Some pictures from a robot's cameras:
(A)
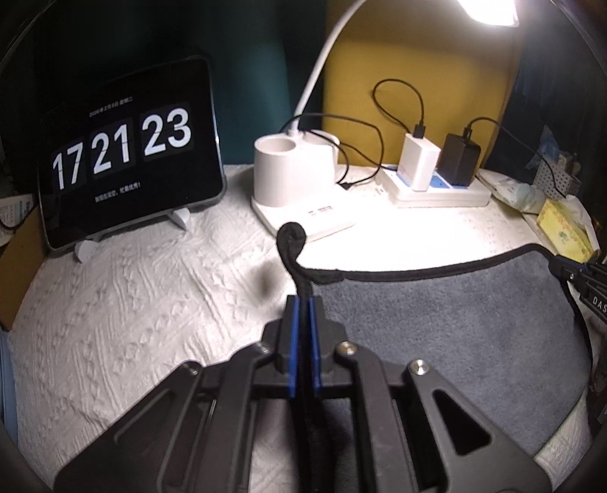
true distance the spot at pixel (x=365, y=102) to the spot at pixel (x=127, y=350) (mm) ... 358
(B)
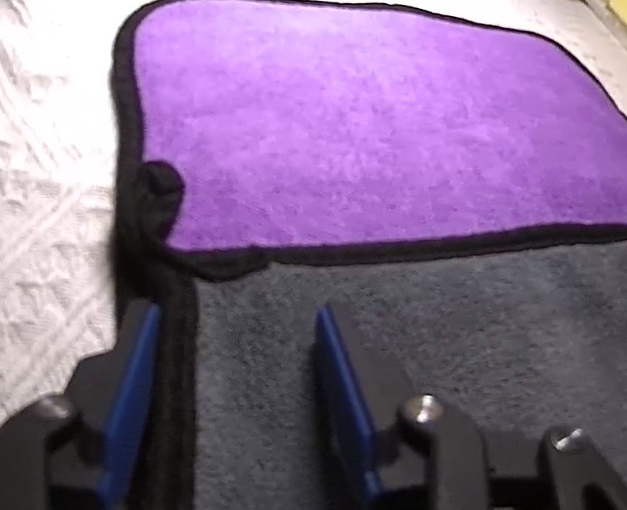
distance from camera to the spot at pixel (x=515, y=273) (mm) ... 169
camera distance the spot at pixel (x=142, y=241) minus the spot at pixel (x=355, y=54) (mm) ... -88
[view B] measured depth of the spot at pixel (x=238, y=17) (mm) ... 220
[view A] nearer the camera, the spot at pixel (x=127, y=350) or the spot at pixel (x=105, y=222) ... spot at pixel (x=127, y=350)
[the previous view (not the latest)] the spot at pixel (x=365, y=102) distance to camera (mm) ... 250
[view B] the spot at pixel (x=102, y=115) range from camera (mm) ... 169
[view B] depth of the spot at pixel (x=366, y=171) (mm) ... 183
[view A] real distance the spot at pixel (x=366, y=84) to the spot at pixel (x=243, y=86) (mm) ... 150
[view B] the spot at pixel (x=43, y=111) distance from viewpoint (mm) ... 162
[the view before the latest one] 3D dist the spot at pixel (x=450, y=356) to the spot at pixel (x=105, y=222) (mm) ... 344
